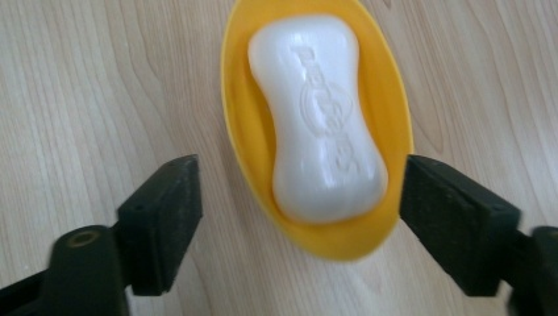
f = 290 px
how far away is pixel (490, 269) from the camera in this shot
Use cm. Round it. 7
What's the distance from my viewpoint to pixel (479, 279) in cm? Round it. 7
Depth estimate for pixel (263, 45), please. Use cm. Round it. 14
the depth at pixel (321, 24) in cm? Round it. 14
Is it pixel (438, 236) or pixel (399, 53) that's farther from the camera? pixel (399, 53)
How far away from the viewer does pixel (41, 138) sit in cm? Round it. 17
